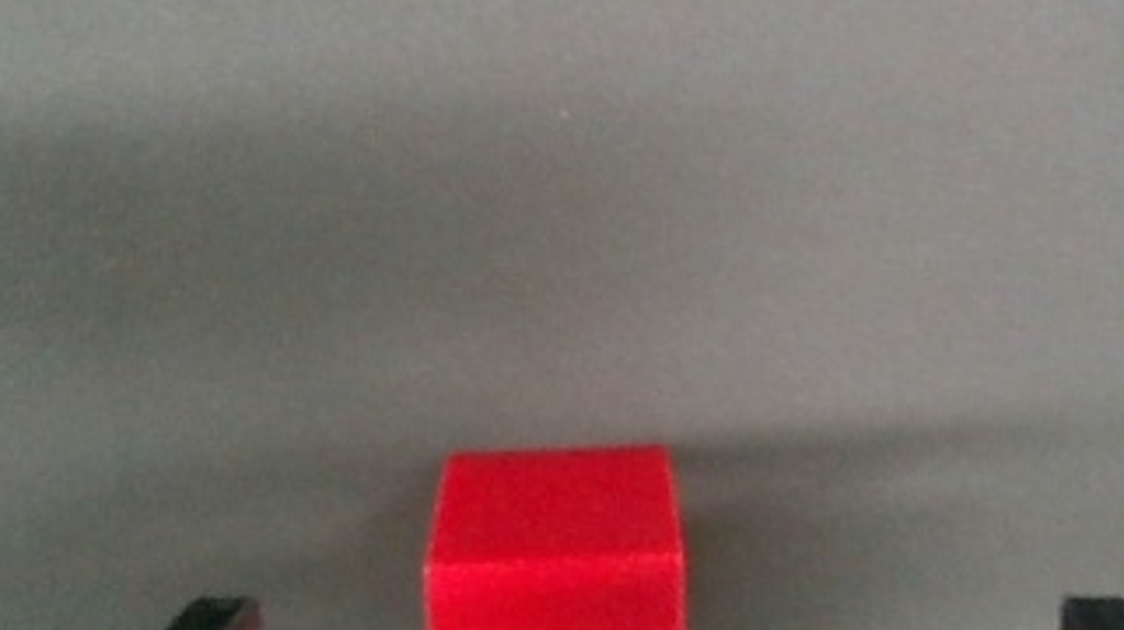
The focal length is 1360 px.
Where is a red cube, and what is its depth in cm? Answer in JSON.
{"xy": [554, 551], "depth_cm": 18.3}
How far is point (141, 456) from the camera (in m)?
0.208
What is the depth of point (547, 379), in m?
0.214
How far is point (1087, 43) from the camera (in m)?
0.215
